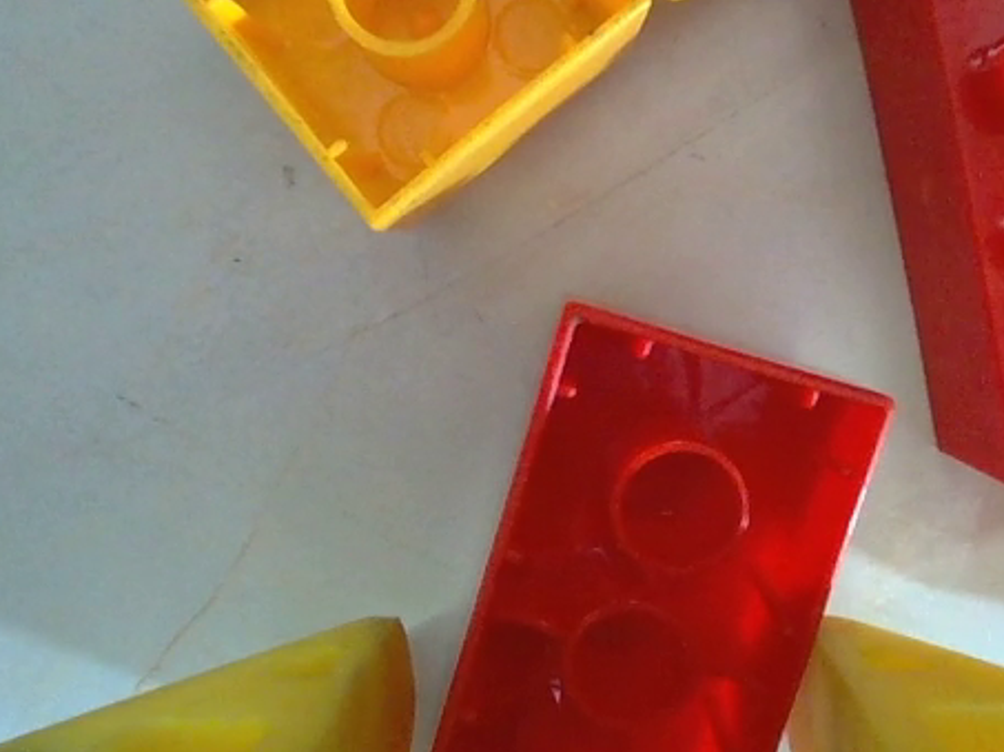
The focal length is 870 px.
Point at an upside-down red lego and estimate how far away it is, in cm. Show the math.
Pixel: (661, 540)
Edge pixels: (483, 584), (798, 680)
Size in pixels = √((798 − 483)² + (680 − 584)²) = 329 px
Real size ≈ 3.2 cm
Depth = focal length × real size / size in pixels = 870 × 3.2 / 329 = 8.5 cm
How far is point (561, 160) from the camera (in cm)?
9.8
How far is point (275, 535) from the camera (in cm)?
10.1
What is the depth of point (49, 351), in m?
0.098
